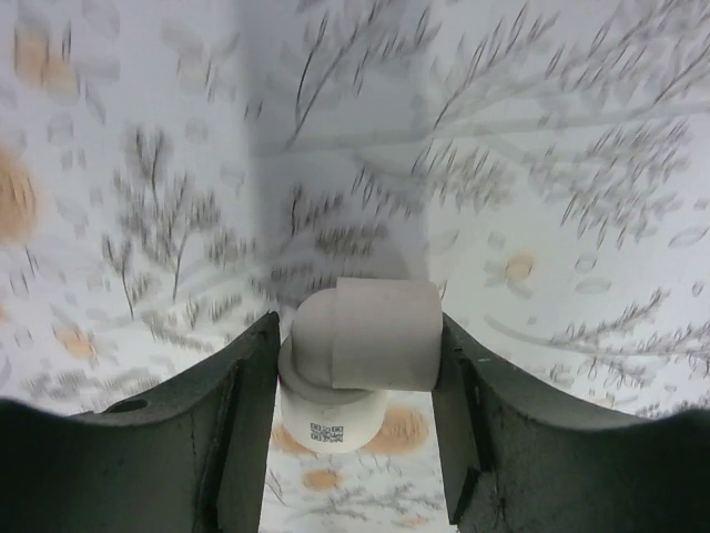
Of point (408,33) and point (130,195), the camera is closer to point (408,33).
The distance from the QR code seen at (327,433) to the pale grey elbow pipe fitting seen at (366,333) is 4.2 cm.
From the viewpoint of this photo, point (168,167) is 13.0 cm away.
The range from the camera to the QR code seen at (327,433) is 14.0 cm.
